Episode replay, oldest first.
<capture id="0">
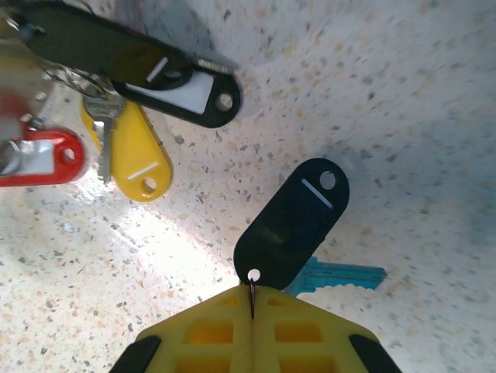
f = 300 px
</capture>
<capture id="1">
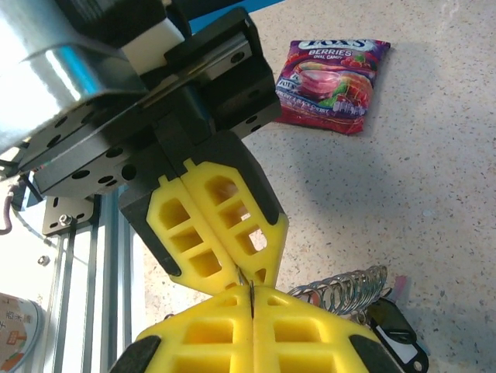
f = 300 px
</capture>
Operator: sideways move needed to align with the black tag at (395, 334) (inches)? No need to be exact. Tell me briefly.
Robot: 4 inches right or so.
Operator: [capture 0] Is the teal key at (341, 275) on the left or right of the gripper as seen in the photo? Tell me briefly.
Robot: Right, no doubt.
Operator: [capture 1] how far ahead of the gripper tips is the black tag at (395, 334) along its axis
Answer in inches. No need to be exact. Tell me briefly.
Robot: I'd say 4 inches.
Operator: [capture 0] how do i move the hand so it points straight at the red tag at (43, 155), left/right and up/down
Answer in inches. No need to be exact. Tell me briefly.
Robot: Move the gripper 3 inches left and 1 inch up.
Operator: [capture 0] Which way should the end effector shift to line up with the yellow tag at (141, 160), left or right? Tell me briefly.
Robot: Pretty sure it's left.
